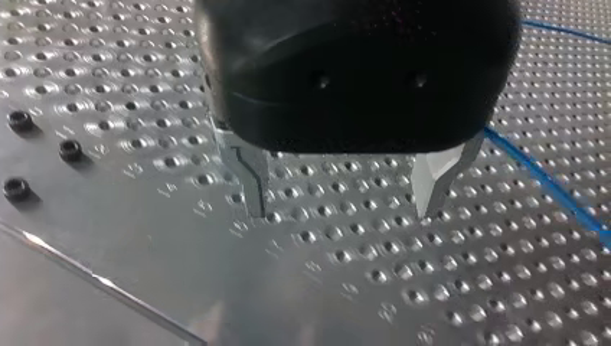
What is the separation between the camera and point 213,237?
0.662 feet

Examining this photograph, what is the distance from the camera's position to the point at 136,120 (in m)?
0.23

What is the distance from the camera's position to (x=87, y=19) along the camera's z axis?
0.902 ft

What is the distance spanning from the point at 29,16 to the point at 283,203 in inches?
7.66

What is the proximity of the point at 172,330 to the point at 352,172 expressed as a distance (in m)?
0.13

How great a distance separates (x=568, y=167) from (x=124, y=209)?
29.3cm

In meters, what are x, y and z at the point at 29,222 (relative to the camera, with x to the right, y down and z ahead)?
(-0.117, 0.015, 0.183)

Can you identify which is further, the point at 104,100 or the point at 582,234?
the point at 582,234

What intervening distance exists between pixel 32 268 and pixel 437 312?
17.5 cm

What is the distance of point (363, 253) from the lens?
219mm

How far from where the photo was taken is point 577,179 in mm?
309

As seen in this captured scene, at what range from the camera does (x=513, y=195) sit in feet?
0.92

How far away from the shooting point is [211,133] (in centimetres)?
24.3

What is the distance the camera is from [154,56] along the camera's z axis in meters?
0.27

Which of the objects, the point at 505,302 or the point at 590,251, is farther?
the point at 590,251

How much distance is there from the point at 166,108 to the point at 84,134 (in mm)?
45

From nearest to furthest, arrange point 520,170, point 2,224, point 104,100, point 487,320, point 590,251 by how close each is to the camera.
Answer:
point 2,224, point 487,320, point 104,100, point 590,251, point 520,170

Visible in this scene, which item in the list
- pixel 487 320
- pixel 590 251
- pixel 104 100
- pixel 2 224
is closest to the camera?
pixel 2 224

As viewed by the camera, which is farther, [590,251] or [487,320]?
[590,251]

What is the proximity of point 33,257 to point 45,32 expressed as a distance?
15.2 cm

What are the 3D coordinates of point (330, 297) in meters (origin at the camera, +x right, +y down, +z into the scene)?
(0.009, 0.050, 0.198)

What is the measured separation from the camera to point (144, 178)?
21.2cm

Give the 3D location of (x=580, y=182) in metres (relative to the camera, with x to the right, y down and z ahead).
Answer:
(0.188, -0.003, 0.307)
